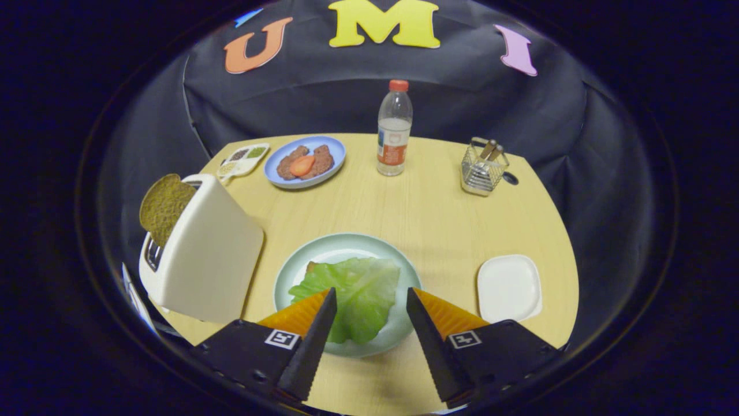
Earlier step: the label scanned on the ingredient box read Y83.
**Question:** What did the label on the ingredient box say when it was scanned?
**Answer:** The ingredient box label read Y83.

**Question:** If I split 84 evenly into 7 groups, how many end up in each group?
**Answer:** Each group gets 12.

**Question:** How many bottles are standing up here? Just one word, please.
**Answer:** One

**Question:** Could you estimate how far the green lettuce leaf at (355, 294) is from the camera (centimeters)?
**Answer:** I'd estimate 21 centimetres.

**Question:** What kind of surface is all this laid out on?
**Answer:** Everything is on a light wood-coloured table with rounded edges.

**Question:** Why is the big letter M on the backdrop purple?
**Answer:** It isn't purple; the M is yellow.

